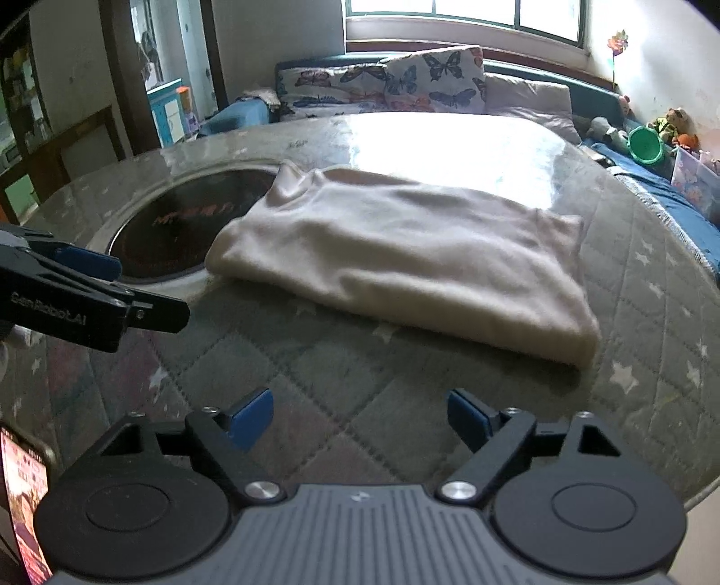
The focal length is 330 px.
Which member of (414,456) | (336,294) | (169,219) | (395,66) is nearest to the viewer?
(414,456)

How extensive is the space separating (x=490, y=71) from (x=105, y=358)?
217.1cm

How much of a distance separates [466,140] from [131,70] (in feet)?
8.322

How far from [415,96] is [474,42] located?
1.062 m

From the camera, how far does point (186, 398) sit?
187 mm

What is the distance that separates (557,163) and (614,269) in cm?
26.3

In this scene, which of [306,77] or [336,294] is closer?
[336,294]

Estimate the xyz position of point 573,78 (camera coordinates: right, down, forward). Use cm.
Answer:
(151.1, -167.2, 156.1)

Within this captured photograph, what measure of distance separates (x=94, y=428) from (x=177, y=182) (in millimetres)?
387

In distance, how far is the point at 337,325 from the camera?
222 mm

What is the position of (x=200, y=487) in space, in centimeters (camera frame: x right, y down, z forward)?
(-3.1, 3.3, 5.4)

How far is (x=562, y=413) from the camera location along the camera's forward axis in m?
0.167

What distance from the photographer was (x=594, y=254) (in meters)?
0.267

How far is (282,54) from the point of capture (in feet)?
4.982

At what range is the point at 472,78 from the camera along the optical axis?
1.429m

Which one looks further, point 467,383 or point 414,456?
point 467,383

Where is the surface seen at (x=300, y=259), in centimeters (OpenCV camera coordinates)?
(-4.2, -3.9, 23.7)

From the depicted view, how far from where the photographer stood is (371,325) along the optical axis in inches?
8.67

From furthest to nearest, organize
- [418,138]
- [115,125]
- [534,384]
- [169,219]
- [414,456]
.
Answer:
[115,125], [418,138], [169,219], [534,384], [414,456]

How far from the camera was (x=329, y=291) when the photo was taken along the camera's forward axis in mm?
223

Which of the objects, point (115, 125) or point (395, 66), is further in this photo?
point (115, 125)

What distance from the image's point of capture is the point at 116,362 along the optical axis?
206 millimetres
